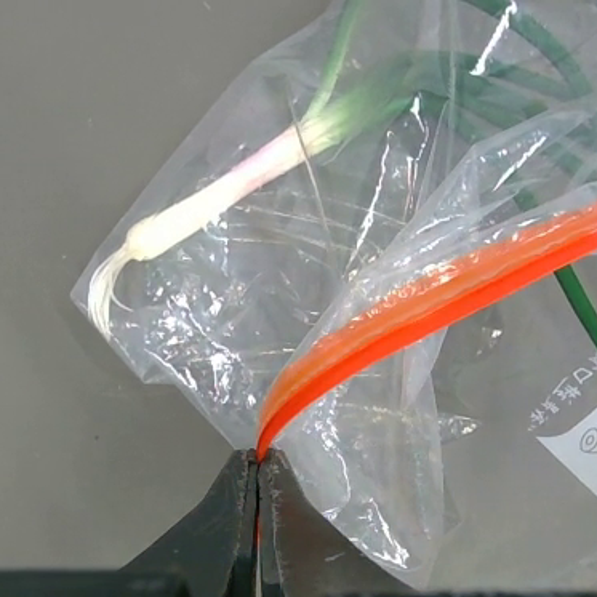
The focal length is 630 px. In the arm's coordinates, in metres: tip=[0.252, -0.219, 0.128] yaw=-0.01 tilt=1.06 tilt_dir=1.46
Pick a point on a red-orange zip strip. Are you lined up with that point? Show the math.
Red-orange zip strip: at (503, 264)
Going straight down, the gripper lands at: (216, 479)
Gap right in the picture ≈ 0.042 m
Gap up in the picture ≈ 0.036 m
Picture right, in the arm's axes = (cos(yaw), sin(yaw)) = (cos(-0.01), sin(-0.01)) = (1.000, -0.010)
Picture up, in the arm's axes = (-sin(yaw), cos(yaw)) = (0.010, 1.000)
Move = gap right · picture right + gap up · picture up = 0.042 · (1.000, -0.010) + 0.036 · (0.010, 1.000) = (0.042, 0.036) m
Goal = tip + move = (0.252, -0.219) + (0.042, 0.036) = (0.294, -0.183) m
Distance to move = √(0.042² + 0.036²) = 0.055 m
Lined up (within 0.02 m)? 0.055 ≥ 0.02, so no
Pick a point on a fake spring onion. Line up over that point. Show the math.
Fake spring onion: at (247, 170)
Going straight down, the gripper lands at: (216, 479)
Gap right in the picture ≈ 0.011 m
Gap up in the picture ≈ 0.130 m
Picture right, in the arm's axes = (cos(yaw), sin(yaw)) = (cos(-0.01), sin(-0.01)) = (1.000, -0.010)
Picture up, in the arm's axes = (-sin(yaw), cos(yaw)) = (0.010, 1.000)
Move = gap right · picture right + gap up · picture up = 0.011 · (1.000, -0.010) + 0.130 · (0.010, 1.000) = (0.012, 0.130) m
Goal = tip + move = (0.252, -0.219) + (0.012, 0.130) = (0.264, -0.089) m
Distance to move = √(0.012² + 0.130²) = 0.131 m
Lined up before the move (within 0.02 m)? 0.131 ≥ 0.02, so no
